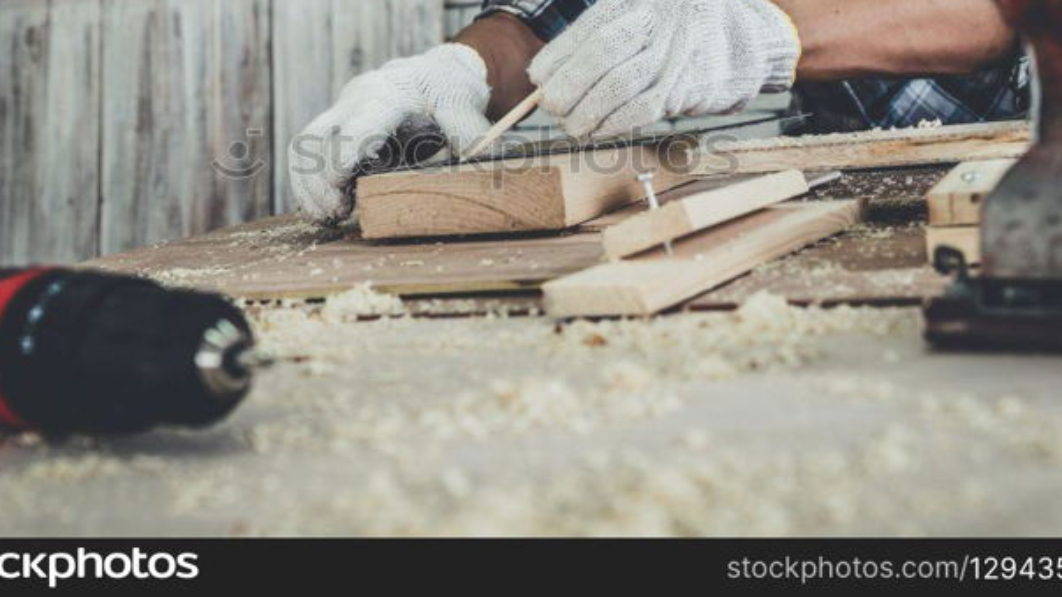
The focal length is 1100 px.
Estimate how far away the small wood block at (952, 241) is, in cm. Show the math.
Endpoints: (925, 245), (979, 245)
Actual span: about 4.9 cm
Span in the image = 979 - 925 = 54 px
Distance = focal length * actual span / span in the image = 1100 * 4.9 / 54 = 99.8 cm
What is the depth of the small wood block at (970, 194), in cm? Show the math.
Endpoints: (928, 223), (1014, 160)
Actual span: about 9.6 cm
Span in the image = sqrt((1014 - 928)^2 + (223 - 160)^2) = 107 px
Distance = focal length * actual span / span in the image = 1100 * 9.6 / 107 = 98.7 cm
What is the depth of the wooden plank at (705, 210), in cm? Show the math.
Endpoints: (603, 246), (803, 173)
Actual span: about 19.7 cm
Span in the image = sqrt((803 - 603)^2 + (246 - 173)^2) = 213 px
Distance = focal length * actual span / span in the image = 1100 * 19.7 / 213 = 101.7 cm
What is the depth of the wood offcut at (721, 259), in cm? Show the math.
Endpoints: (546, 313), (862, 211)
Actual span: about 29.5 cm
Span in the image = sqrt((862 - 546)^2 + (313 - 211)^2) = 332 px
Distance = focal length * actual span / span in the image = 1100 * 29.5 / 332 = 97.7 cm
